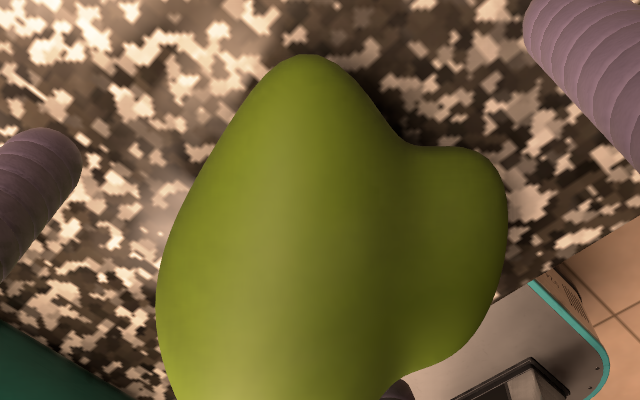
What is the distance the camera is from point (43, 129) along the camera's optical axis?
124 millimetres

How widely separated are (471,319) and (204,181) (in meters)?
0.070

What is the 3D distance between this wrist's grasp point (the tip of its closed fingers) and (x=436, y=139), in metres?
0.034

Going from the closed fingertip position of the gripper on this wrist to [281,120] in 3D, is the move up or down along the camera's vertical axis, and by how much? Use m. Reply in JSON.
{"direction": "up", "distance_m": 0.018}

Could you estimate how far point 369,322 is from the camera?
11.4 cm

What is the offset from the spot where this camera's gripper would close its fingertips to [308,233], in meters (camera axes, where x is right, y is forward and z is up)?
(-0.004, -0.034, -0.004)

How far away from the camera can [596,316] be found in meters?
1.391

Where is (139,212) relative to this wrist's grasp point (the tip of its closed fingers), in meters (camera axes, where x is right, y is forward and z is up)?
(-0.054, 0.023, -0.002)

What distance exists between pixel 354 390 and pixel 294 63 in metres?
0.069

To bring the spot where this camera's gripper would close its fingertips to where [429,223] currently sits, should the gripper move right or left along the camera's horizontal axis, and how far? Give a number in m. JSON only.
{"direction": "right", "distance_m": 0.022}

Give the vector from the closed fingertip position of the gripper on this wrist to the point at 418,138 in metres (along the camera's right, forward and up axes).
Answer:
(0.024, 0.005, 0.018)

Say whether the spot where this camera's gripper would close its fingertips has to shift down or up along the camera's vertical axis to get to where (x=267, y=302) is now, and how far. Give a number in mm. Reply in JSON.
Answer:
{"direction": "down", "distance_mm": 18}

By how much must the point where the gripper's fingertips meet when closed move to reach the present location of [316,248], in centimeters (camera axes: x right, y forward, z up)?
(-0.2, -3.4, -0.7)

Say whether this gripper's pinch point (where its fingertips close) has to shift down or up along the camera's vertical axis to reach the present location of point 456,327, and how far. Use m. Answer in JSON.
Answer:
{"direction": "down", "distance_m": 0.028}

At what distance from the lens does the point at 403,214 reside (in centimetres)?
12.0

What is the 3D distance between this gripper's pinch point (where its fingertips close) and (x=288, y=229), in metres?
0.035

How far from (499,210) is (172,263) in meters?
0.078

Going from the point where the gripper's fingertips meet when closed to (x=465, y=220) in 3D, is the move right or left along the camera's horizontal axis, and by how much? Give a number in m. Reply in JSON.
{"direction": "right", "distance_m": 0.032}

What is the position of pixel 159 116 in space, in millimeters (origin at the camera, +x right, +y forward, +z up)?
(-42, 147, 22)

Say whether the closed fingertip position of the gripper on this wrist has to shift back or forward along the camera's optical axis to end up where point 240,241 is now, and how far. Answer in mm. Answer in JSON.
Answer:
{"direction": "back", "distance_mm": 32}
